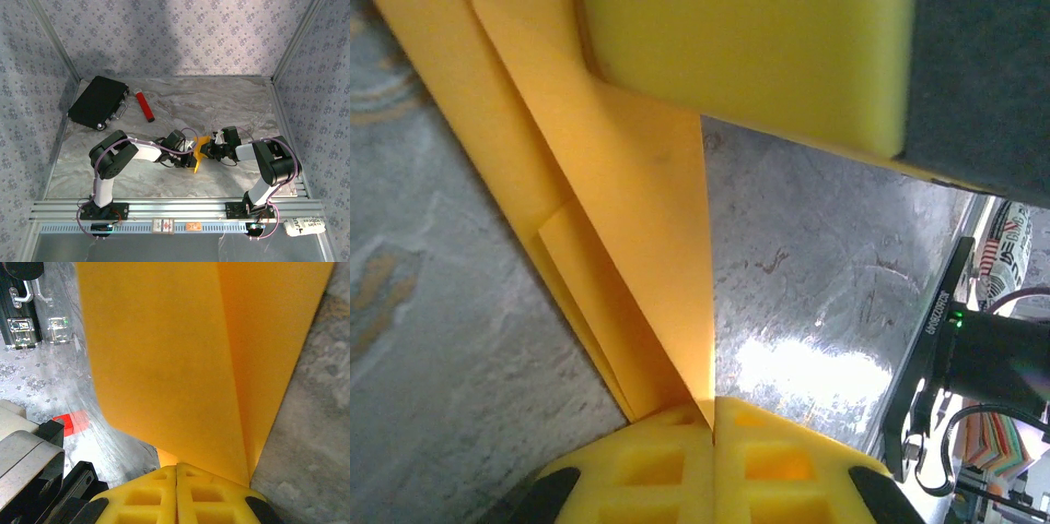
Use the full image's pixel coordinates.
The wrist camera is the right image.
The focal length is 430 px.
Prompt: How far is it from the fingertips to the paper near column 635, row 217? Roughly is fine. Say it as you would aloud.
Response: forty-nine millimetres

